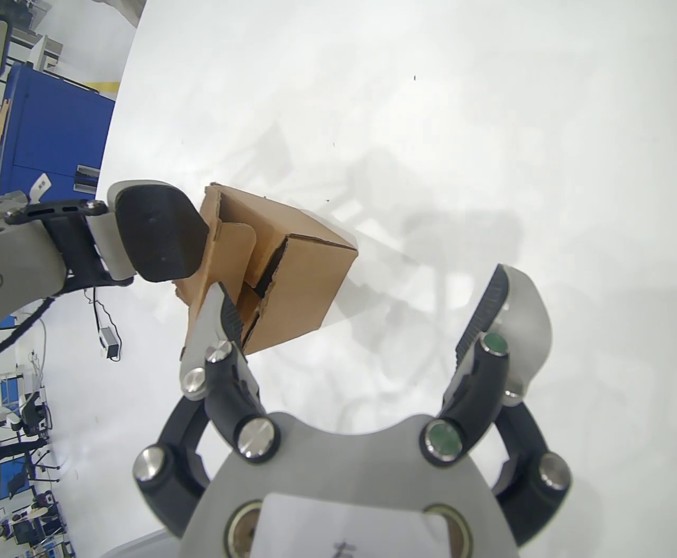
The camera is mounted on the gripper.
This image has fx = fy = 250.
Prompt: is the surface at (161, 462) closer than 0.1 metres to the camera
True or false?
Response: true

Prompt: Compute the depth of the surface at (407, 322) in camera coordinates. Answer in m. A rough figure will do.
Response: 0.18 metres or so.

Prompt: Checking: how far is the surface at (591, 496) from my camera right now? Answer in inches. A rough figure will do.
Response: Roughly 5 inches from the viewpoint.

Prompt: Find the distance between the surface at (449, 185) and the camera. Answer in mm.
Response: That's 170 millimetres.

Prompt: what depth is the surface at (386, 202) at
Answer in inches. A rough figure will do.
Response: It's roughly 7 inches from the lens.

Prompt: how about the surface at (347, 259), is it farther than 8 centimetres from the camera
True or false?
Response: true

